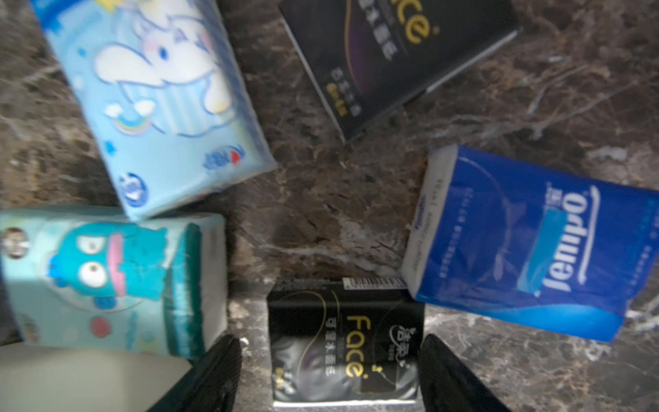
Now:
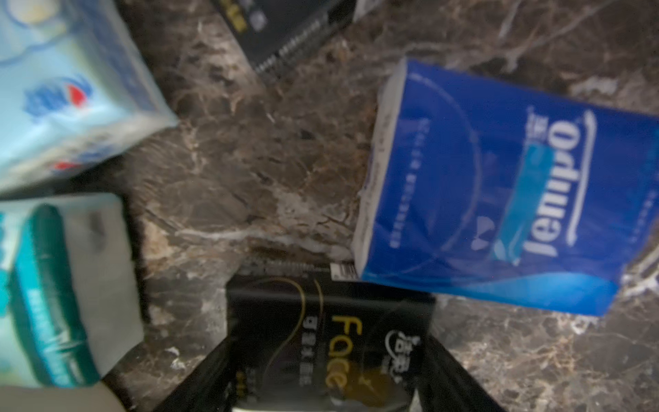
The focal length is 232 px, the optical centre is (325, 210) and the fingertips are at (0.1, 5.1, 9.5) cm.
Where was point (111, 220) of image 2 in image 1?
[219, 234]
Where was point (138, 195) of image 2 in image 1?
[236, 216]
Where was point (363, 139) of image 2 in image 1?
[414, 185]
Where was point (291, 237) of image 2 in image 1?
[349, 256]
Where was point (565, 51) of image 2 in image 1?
[582, 126]
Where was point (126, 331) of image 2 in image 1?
[218, 320]
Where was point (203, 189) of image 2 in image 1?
[285, 214]
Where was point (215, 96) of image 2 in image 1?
[303, 146]
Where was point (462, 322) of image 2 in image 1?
[487, 340]
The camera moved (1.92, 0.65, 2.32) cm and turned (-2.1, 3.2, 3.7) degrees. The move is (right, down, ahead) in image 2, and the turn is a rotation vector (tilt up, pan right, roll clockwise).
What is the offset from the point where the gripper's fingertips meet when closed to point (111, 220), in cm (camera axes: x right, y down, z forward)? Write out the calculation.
In image 1: (219, 234)
Lens distortion: small
Corrected for the turn = (219, 234) rotated by (2.1, -3.2, -3.7) degrees = (205, 233)
Shift in x = 205 - 111 = 94 px
Pixels from centre = 205 - 325 = -120 px
Depth = (focal length × move right - pixels from centre × move ahead) / shift = (232 × 1.92 - (-120) × 2.32) / 94 = (445.44 - (-278.4)) / 94 = 723.84 / 94 = 7.7 cm
Right of the camera = (x - centre x) × depth / focal length = (111 - 325) × 7.7 / 232 = -7.1 cm
Down from the camera = (y - centre y) × depth / focal length = (220 - 210) × 7.7 / 232 = 0.3 cm
From the fingertips = (right, down, depth) - fingertips = (-7.1, 0.3, 7.7) - (0.1, 5.1, 9.5) = (-7.2, -4.8, -1.8) cm
Is that point where the fingertips would close? no
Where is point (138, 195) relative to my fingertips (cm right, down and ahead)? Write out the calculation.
In image 1: (236, 216)
Lens distortion: small
Corrected for the turn = (236, 216) rotated by (2.1, -3.2, -3.7) degrees = (221, 214)
Shift in x = 221 - 138 = 83 px
Pixels from centre = 221 - 325 = -104 px
Depth = (focal length × move right - pixels from centre × move ahead) / shift = (232 × 1.92 - (-104) × 2.32) / 83 = (445.44 - (-241.28)) / 83 = 686.72 / 83 = 8.3 cm
Right of the camera = (x - centre x) × depth / focal length = (138 - 325) × 8.3 / 232 = -6.7 cm
Down from the camera = (y - centre y) × depth / focal length = (195 - 210) × 8.3 / 232 = -0.5 cm
From the fingertips = (right, down, depth) - fingertips = (-6.7, -0.5, 8.3) - (0.1, 5.1, 9.5) = (-6.8, -5.6, -1.2) cm
Is that point where the fingertips would close? no
